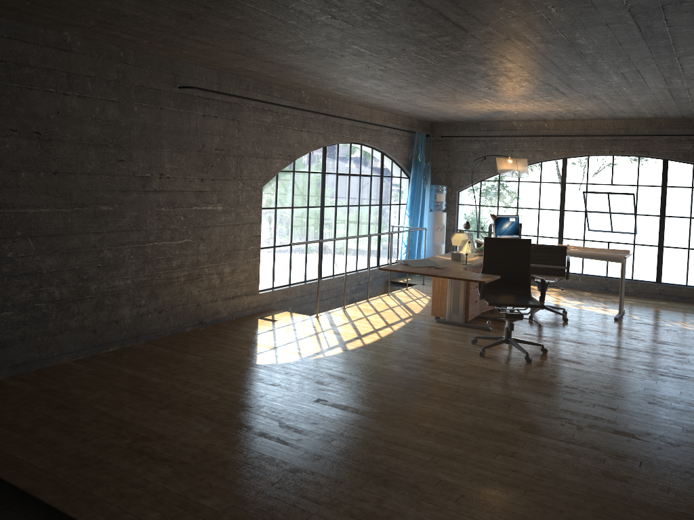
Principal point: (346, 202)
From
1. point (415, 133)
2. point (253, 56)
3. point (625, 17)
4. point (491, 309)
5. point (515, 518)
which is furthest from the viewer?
point (415, 133)

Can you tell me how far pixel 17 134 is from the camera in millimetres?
4218

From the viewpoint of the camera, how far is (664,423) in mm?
3866

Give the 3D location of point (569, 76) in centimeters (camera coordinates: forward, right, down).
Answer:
(546, 203, -114)

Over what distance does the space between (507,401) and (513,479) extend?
3.75 ft

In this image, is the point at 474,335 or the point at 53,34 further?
the point at 474,335

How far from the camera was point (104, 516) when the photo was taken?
258cm

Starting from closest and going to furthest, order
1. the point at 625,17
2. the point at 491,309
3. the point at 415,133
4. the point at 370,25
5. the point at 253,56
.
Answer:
the point at 625,17 < the point at 370,25 < the point at 253,56 < the point at 491,309 < the point at 415,133

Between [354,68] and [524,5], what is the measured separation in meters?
2.30

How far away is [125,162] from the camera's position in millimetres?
4999

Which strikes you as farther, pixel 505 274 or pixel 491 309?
pixel 491 309

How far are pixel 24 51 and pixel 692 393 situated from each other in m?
5.47

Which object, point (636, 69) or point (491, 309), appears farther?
point (491, 309)

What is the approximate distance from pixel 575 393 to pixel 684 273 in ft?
49.6

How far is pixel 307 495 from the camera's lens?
282cm

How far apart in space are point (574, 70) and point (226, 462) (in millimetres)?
4142

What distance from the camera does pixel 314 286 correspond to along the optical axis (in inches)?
293

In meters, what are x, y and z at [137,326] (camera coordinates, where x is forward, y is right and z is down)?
(5.19, -1.81, 1.08)

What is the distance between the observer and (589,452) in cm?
340

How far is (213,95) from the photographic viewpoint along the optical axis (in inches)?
229

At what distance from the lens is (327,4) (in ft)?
11.5

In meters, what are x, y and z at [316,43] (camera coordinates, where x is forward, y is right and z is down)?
(4.52, -0.23, -1.20)

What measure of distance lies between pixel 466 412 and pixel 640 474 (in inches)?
42.9
